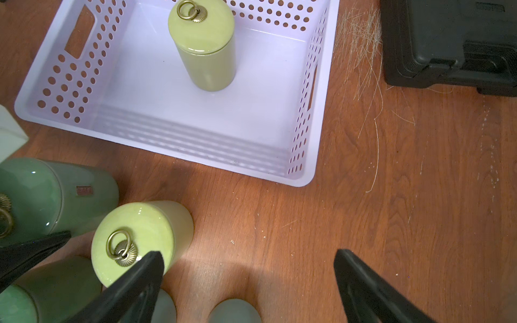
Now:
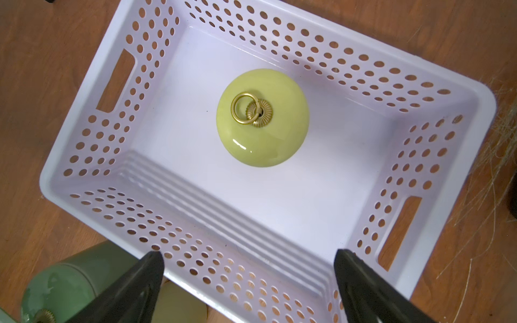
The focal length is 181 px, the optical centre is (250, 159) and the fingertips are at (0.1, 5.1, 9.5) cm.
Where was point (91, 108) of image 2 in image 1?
[59, 48]
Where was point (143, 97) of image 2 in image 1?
[105, 55]
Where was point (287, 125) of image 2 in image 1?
[219, 21]
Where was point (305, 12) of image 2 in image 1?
out of view
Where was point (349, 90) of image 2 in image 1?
[266, 24]
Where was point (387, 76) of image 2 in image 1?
out of view
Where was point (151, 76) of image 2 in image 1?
[110, 37]
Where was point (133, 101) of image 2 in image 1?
[96, 55]
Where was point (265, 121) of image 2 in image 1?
[203, 17]
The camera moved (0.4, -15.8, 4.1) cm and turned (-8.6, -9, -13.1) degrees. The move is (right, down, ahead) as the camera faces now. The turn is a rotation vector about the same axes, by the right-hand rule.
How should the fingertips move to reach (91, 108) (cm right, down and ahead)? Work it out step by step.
Match in image 1: (59, 48)
Lens distortion: small
Corrected for the turn = (59, 48) rotated by (8.6, 9, 13.1) degrees = (124, -13)
Parallax in y = -13 - 108 = -121 px
Pixels from centre = -13 - 159 = -172 px
Depth = (focal length × move down - pixels from centre × move ahead) / parallax = (181 × (-15.8) - (-172) × 4.1) / (-121) = (-2859.8 - (-705.2)) / (-121) = -2154.6 / (-121) = 17.8 cm
Right of the camera ≈ -15.7 cm
Down from the camera ≈ -4.6 cm
From the fingertips = (right, down, depth) - fingertips = (-15.7, -4.6, 17.8) - (0.1, 5.1, 9.5) = (-15.8, -9.7, 8.3) cm
Would the fingertips close on that exact spot? no
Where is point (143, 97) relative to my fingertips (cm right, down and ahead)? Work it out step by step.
Match in image 1: (105, 55)
Lens distortion: small
Corrected for the turn = (105, 55) rotated by (8.6, 9, 13.1) degrees = (163, 0)
Parallax in y = 0 - 97 = -97 px
Pixels from centre = 0 - 159 = -159 px
Depth = (focal length × move down - pixels from centre × move ahead) / parallax = (181 × (-15.8) - (-159) × 4.1) / (-97) = (-2859.8 - (-651.9)) / (-97) = -2207.9 / (-97) = 22.8 cm
Right of the camera ≈ -13.5 cm
Down from the camera ≈ -7.2 cm
From the fingertips = (right, down, depth) - fingertips = (-13.5, -7.2, 22.8) - (0.1, 5.1, 9.5) = (-13.6, -12.3, 13.3) cm
Would the fingertips close on that exact spot? no
